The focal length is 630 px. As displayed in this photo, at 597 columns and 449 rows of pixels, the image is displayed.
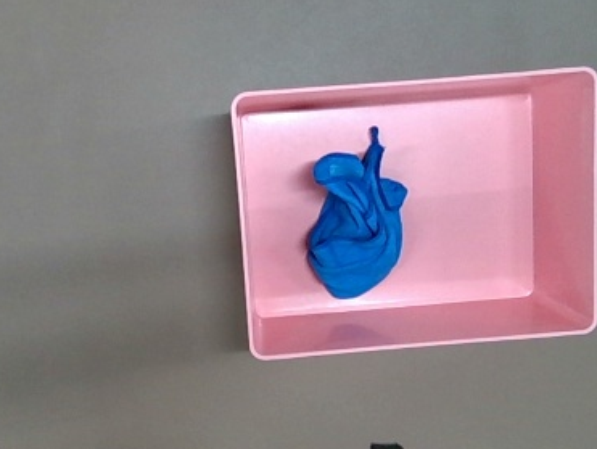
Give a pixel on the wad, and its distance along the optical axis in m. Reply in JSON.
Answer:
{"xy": [356, 230], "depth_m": 0.615}

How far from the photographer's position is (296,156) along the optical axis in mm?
648

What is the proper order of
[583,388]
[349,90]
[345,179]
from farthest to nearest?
[583,388], [345,179], [349,90]

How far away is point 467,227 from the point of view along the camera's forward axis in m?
0.68

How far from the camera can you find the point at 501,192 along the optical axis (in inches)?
26.70

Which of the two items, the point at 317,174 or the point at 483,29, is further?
the point at 483,29

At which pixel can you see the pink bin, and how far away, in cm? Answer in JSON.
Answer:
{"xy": [578, 198], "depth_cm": 61.4}

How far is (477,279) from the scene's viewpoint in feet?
2.26

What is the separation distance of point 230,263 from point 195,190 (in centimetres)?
8.5

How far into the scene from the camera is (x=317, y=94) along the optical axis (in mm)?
573

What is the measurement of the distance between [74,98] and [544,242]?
50.4 centimetres

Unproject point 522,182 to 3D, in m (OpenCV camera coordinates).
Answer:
(0.231, -0.044, 0.679)

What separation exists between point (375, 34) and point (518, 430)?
460mm

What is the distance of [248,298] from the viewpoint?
579 millimetres

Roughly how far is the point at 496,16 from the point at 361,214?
24.7 cm

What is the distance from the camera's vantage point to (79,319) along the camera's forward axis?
0.64m

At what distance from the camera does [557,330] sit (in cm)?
61.3

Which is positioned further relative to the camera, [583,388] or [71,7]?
[583,388]

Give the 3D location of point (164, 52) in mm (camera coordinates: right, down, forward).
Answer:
(-135, -173, 617)
